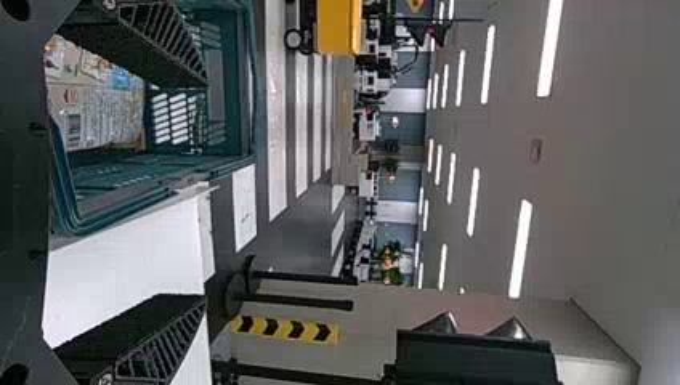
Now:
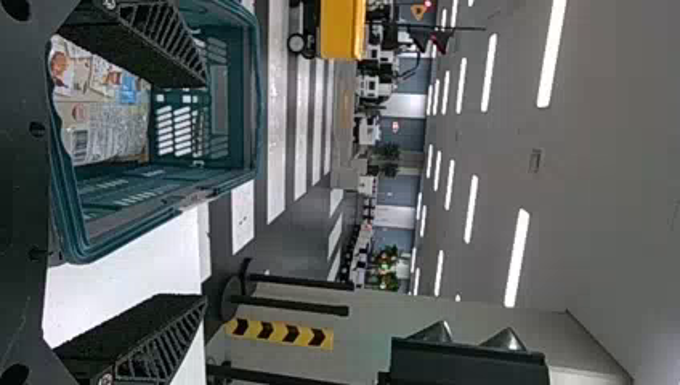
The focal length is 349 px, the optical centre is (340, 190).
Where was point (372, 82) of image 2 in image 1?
[371, 77]
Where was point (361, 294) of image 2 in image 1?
[365, 288]
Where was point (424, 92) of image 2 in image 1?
[423, 86]
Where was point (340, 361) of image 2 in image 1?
[346, 356]
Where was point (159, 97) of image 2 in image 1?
[155, 86]
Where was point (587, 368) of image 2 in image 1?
[593, 356]
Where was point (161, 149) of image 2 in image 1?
[157, 138]
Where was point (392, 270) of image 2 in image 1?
[395, 265]
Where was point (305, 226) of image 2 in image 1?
[307, 223]
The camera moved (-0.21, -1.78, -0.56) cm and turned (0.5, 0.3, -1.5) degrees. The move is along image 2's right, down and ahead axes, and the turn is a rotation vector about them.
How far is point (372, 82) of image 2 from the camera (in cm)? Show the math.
In image 1: (371, 77)
Lens distortion: small
Without the rotation = (371, 77) rotated by (-0.5, -0.3, 1.5) degrees = (372, 81)
Shift in y = 81 − 82 = -1 px, too small to triangulate
Estimated depth ≈ 880.5 cm
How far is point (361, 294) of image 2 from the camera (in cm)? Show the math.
In image 1: (365, 288)
Lens distortion: small
Without the rotation = (365, 288) rotated by (-0.5, -0.3, 1.5) degrees = (361, 292)
Shift in y = 292 − 294 = -2 px, too small to triangulate
Estimated depth ≈ 307.5 cm
